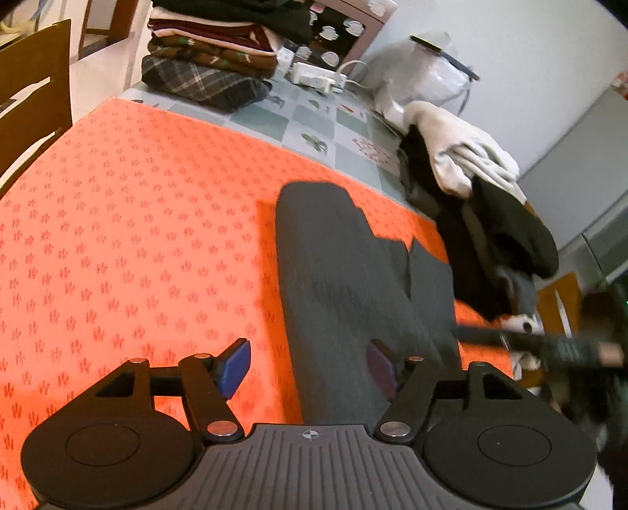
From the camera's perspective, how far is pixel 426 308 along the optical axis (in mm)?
342

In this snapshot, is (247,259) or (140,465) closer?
(140,465)

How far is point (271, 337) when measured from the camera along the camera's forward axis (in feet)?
0.858

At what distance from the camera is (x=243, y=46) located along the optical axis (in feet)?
1.115

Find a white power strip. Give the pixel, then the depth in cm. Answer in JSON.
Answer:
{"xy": [318, 75], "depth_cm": 65.2}

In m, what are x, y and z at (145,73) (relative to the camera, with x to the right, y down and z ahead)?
(-0.267, -0.326, 0.338)

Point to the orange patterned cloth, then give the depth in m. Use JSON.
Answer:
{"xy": [137, 235], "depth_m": 0.248}

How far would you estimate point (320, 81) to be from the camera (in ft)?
2.073

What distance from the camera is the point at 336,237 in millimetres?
294

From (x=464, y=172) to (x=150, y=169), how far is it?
0.515m

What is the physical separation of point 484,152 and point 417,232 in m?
0.228

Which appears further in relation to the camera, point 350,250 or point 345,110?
point 345,110

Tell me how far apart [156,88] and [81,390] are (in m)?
0.460

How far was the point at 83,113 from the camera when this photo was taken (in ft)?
4.201

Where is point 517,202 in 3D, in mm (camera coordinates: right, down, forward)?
(353, -122, 397)

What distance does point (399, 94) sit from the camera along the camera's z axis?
0.696 meters

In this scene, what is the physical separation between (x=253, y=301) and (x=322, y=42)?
810 mm

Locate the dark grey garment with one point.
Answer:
(353, 290)

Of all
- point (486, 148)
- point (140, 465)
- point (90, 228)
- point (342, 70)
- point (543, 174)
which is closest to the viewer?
point (140, 465)

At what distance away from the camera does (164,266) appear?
0.810 feet
